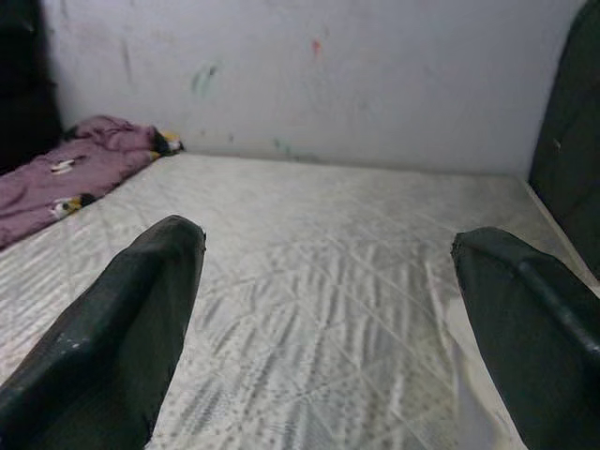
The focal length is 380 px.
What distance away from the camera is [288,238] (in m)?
0.912

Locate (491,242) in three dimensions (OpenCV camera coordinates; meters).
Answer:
(0.045, 0.005, 0.088)

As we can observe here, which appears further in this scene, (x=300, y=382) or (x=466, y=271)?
(x=300, y=382)

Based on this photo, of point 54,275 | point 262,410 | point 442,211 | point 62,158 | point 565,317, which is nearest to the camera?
point 565,317

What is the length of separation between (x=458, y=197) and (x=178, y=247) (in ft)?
3.646

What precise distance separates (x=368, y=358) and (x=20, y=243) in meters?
0.876

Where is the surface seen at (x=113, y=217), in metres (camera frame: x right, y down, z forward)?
(-0.504, -0.009, 1.037)

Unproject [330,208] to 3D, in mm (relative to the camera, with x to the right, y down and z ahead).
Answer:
(86, -34, 1045)

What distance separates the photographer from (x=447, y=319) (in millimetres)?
567

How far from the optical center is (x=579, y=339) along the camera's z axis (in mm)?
60

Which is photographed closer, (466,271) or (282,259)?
(466,271)

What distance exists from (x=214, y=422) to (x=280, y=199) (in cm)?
68.8

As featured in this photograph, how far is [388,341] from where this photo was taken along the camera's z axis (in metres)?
0.627

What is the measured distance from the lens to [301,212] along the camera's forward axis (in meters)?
1.033

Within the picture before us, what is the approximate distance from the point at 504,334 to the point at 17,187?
4.679ft

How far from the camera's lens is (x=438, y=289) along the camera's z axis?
2.421ft

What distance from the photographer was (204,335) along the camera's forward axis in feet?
2.121

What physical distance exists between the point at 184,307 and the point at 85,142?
5.349ft

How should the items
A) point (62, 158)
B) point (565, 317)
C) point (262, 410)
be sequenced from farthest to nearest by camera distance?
point (62, 158) → point (262, 410) → point (565, 317)

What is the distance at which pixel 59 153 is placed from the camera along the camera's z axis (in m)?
1.407

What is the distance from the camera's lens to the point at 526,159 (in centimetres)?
115.8

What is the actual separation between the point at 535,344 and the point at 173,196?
115.6 cm

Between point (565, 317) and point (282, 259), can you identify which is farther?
point (282, 259)
